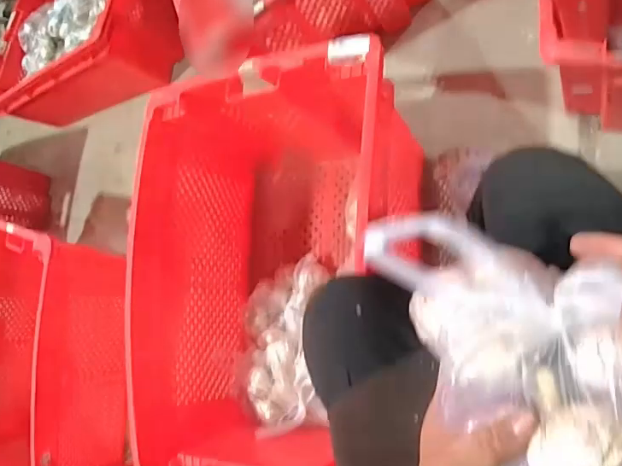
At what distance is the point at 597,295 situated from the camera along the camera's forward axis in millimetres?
242

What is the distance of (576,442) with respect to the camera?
206mm

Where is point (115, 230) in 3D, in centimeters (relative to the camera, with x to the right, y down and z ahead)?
(-54.3, -2.8, 136.9)

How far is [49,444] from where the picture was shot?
3.134ft

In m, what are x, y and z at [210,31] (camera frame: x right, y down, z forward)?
(-0.249, -0.440, 1.091)

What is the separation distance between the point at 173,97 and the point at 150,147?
0.289 ft

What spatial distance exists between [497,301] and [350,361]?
0.200 m

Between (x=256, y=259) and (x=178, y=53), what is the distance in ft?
2.085

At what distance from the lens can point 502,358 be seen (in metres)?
0.243

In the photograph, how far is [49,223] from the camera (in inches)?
55.20

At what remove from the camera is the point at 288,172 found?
105.6cm

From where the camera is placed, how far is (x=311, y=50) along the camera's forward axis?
72.4 cm

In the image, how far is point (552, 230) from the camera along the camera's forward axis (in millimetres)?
352

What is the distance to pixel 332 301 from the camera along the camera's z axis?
462 mm

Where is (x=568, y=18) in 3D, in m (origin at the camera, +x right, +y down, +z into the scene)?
(0.259, -0.252, 0.500)
